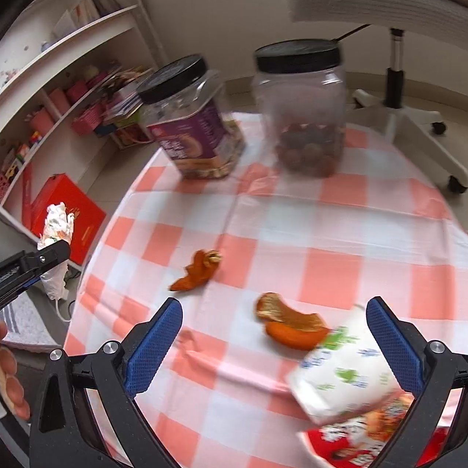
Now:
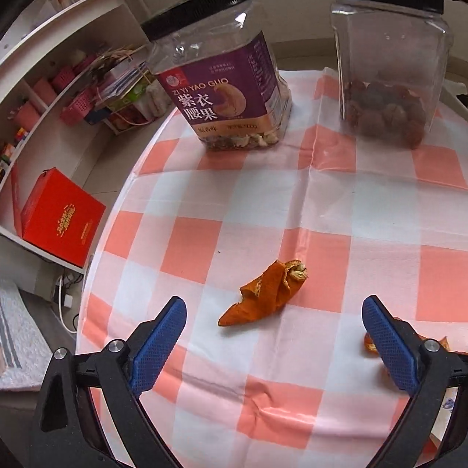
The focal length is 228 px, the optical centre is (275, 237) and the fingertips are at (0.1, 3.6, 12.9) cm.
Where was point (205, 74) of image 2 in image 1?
[176, 130]
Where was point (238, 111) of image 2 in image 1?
[198, 153]
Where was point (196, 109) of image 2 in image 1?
[172, 150]
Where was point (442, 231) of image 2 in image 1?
[332, 238]
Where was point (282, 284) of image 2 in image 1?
[203, 264]
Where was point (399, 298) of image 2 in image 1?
[286, 284]
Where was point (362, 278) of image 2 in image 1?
[261, 267]
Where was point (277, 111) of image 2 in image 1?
[225, 153]
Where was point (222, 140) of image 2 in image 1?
[191, 172]
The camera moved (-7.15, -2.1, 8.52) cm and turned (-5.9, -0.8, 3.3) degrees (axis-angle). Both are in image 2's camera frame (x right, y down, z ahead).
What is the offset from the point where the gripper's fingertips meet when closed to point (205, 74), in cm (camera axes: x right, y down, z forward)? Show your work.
Match in image 1: (176, 130)
Lens distortion: too large to triangulate
Depth by eye ≈ 13.5 cm
Right of the camera ≈ -5.4 cm
Down from the camera ≈ -12.5 cm
From the fingertips = (right, down, depth) - fingertips = (-5.4, -12.5, 13.5) - (0.1, 3.6, 12.9) = (-5.5, -16.1, 0.6) cm
Between the fingers? no
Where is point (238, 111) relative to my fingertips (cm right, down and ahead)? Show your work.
Match in image 1: (198, 153)
Lens distortion: too large to triangulate
Depth by eye ≈ 17.3 cm
Right of the camera ≈ -3.2 cm
Down from the camera ≈ -10.9 cm
From the fingertips = (right, down, depth) - fingertips = (-3.2, -10.9, 17.3) - (0.1, 3.6, 12.9) = (-3.3, -14.5, 4.4) cm
Between the fingers? no
